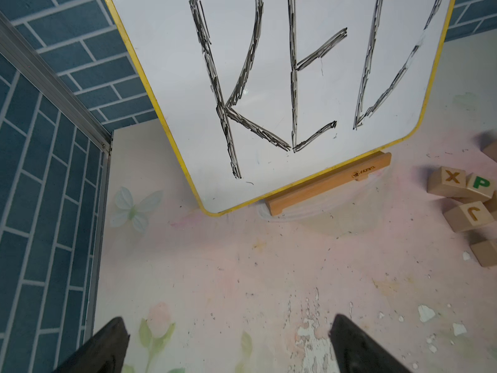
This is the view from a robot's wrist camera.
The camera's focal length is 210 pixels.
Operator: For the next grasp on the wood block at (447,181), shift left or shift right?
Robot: Looks like right.
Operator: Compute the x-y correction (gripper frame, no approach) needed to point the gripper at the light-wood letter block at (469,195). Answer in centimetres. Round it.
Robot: It's 35 centimetres right and 4 centimetres down.
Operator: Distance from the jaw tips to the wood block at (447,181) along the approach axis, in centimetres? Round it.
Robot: About 22 centimetres along the axis.
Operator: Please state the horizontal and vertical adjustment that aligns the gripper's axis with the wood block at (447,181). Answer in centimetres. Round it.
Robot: Move 32 centimetres right and 3 centimetres down.
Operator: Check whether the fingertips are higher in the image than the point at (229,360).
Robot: Yes.
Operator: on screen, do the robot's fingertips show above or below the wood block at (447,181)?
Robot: In the picture, the robot's fingertips are below the wood block at (447,181).
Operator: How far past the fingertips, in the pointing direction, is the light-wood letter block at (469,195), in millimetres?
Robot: Looks like 210 millimetres.
